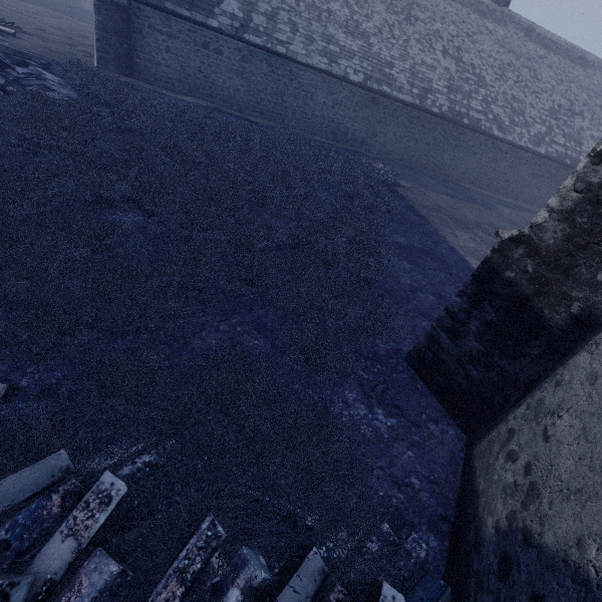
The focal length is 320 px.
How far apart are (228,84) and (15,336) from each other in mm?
16063

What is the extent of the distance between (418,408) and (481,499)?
131 centimetres

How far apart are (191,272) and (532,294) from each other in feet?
13.6

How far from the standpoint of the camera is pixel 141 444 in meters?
2.71

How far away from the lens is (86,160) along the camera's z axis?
580 cm

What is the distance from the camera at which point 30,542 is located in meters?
1.95

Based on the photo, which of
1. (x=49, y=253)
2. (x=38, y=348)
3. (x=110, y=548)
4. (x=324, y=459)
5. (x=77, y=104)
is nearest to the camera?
(x=110, y=548)

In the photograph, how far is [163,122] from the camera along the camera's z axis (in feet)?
31.3

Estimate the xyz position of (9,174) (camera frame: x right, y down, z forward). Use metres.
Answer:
(-4.39, -1.91, 4.81)

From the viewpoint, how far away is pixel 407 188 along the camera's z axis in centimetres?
1422

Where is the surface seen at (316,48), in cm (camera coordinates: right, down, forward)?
(74, -1198, 1517)

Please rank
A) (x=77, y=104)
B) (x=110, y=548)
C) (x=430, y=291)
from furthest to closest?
1. (x=77, y=104)
2. (x=430, y=291)
3. (x=110, y=548)

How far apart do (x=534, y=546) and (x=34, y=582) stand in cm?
300

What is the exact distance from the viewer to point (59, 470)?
89.2 inches

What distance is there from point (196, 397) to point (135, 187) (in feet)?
14.9

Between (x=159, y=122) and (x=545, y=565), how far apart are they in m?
11.5

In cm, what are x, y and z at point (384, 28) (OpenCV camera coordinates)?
(434, -1413, 1658)

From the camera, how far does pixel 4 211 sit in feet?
14.1

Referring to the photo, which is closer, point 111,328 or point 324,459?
point 324,459

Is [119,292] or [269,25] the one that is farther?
[269,25]

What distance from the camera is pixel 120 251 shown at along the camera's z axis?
457 centimetres

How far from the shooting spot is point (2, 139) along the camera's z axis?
6.37 metres

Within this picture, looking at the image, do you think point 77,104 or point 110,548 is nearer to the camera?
point 110,548
